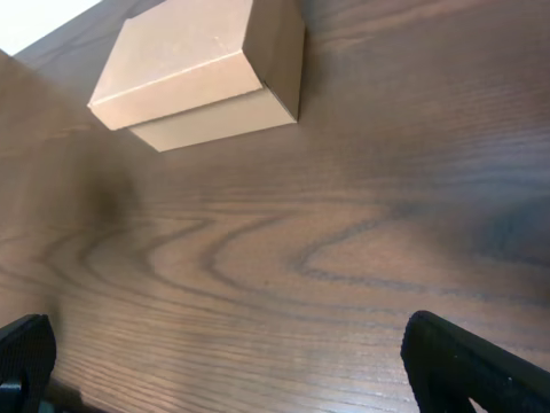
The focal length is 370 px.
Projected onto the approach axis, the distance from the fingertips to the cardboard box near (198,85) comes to 27.0 cm.
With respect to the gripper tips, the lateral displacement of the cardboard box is 2.5 cm left.
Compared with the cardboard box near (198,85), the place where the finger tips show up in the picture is lower.
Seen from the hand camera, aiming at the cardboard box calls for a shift up.
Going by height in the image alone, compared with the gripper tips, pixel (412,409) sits lower.
